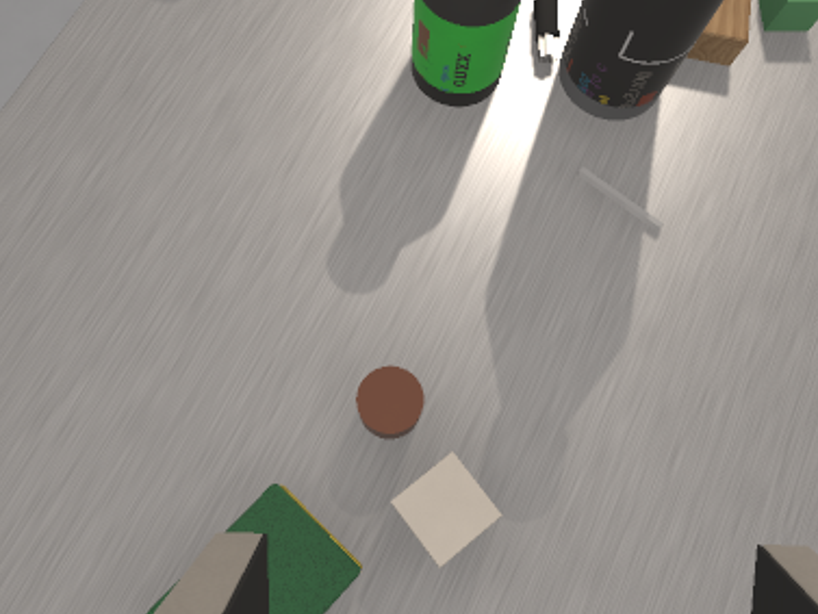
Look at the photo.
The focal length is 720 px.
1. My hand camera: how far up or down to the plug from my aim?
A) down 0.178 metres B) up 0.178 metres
B
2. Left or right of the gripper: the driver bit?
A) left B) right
B
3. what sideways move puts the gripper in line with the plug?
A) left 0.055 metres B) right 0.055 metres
B
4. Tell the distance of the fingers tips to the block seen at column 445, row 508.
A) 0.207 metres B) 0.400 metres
A
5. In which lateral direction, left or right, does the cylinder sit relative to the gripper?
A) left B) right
A
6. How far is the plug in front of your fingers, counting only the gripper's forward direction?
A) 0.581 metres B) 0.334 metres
B
